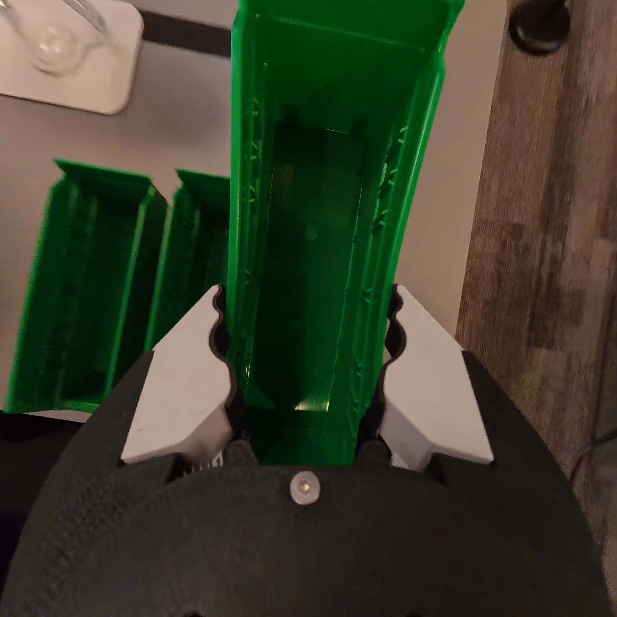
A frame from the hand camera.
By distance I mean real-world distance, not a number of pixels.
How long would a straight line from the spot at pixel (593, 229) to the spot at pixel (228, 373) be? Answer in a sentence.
It's about 162.7 centimetres.
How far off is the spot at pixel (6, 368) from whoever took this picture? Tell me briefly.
37.2 centimetres.
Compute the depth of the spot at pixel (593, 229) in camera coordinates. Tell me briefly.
109.1 centimetres, roughly.
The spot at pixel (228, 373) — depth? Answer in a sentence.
The camera is 7.8 centimetres from the spot at pixel (228, 373).
